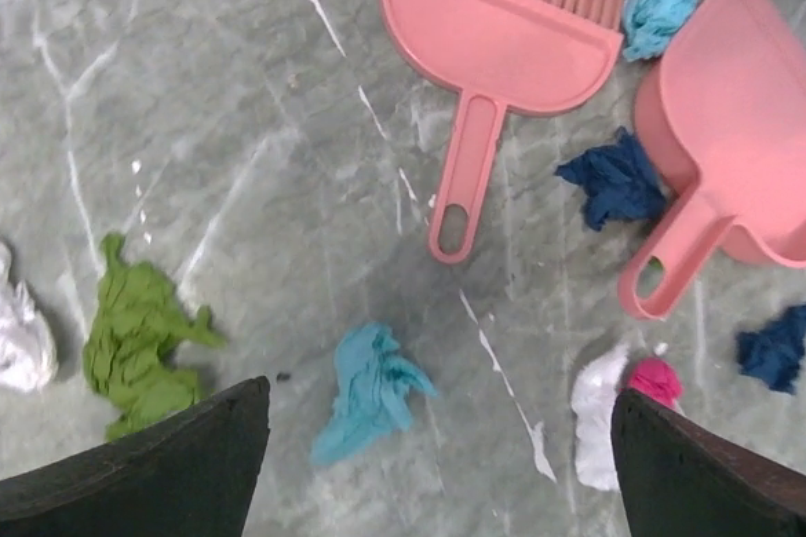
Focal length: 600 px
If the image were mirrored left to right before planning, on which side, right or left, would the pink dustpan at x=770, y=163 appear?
left
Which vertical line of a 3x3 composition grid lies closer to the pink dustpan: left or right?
right
